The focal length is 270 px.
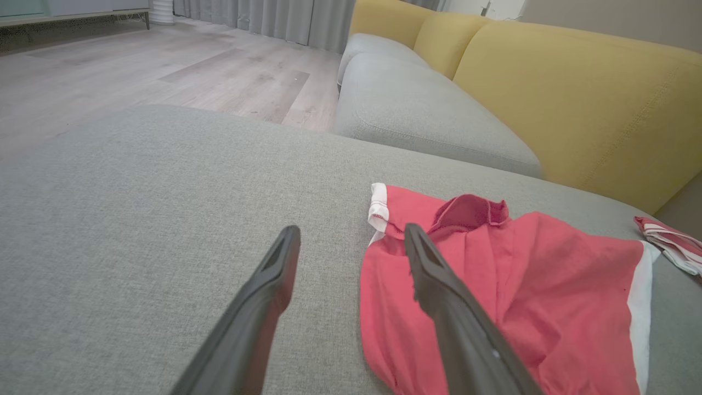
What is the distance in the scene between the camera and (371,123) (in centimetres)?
65.9

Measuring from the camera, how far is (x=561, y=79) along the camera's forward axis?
767mm

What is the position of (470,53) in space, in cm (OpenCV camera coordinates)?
(62.8, -81.9, 138.6)

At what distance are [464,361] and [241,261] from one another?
18.6cm

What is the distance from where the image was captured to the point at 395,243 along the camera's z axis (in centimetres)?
23.1

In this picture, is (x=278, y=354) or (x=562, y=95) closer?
(x=278, y=354)

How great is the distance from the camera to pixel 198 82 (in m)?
1.534

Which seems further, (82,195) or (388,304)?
(82,195)

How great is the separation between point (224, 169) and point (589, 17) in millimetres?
1559

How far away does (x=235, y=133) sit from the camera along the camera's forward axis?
37.6cm

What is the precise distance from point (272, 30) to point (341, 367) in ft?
13.015

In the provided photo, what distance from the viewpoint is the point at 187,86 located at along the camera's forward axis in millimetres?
1444

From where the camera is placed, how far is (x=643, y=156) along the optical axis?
1.951 feet

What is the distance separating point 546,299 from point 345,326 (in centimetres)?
17.0

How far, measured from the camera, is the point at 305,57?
2.717 meters

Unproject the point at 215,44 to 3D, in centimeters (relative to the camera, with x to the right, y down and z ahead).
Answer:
(-121.0, -146.9, 234.2)

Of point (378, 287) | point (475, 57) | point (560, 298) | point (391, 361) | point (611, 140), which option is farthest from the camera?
point (475, 57)

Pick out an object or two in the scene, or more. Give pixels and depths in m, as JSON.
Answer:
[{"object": "pale wooden floor", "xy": [137, 72], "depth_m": 1.457}]
